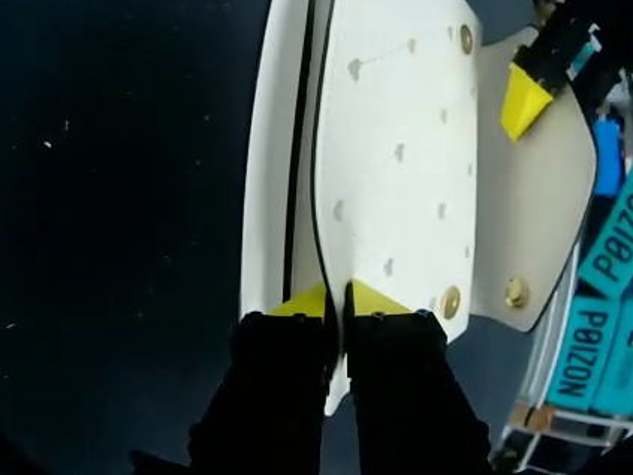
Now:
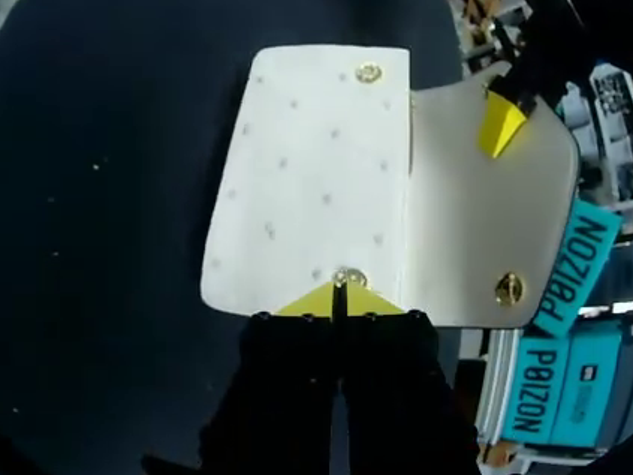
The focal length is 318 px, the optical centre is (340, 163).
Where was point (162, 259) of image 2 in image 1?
[205, 304]
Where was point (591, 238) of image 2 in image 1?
out of view
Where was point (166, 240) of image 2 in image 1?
[208, 268]
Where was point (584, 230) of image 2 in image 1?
out of view
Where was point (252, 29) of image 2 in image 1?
out of view
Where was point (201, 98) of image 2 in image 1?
out of view
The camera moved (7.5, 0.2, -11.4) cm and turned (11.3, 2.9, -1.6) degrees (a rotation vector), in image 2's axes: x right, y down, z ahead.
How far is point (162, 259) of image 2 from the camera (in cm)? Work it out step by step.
Same point in image 1: (205, 304)
Lens distortion: too large to triangulate
Depth by eye ~ 21.0 cm
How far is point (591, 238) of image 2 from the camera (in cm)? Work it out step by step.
Same point in image 1: out of view, so can't triangulate
Depth by eye ~ 59.4 cm
